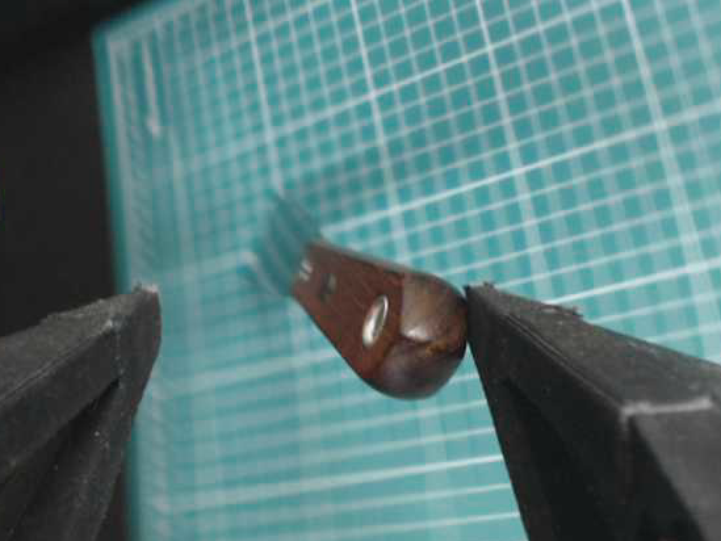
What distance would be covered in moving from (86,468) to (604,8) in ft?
0.858

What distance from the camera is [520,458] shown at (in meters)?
0.133

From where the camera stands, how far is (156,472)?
370 millimetres

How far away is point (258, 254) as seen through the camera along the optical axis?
364mm

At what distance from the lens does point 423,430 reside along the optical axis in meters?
0.319

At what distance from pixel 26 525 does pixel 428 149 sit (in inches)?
9.75

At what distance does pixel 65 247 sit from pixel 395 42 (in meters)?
0.196

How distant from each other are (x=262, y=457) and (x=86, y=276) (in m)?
0.134

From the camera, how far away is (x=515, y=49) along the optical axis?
325mm

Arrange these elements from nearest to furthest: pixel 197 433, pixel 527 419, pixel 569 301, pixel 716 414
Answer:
pixel 716 414
pixel 527 419
pixel 569 301
pixel 197 433

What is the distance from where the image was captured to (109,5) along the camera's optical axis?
419 millimetres

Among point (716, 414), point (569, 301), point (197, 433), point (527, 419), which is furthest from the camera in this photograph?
point (197, 433)

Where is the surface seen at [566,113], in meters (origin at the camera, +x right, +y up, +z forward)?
(0.076, 0.058, 0.312)

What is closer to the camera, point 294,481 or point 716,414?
point 716,414

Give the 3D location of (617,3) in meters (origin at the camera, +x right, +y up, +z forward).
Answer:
(0.094, 0.098, 0.309)

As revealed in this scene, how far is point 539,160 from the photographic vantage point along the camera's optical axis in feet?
1.032

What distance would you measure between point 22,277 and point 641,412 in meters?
0.397

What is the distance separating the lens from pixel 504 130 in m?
0.322

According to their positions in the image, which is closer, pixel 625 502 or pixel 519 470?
pixel 625 502

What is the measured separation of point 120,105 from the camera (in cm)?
41.3

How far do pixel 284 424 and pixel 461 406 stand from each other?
7.7 cm

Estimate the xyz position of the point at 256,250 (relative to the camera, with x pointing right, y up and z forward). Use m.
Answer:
(-0.045, 0.009, 0.365)

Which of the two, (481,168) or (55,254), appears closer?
(481,168)
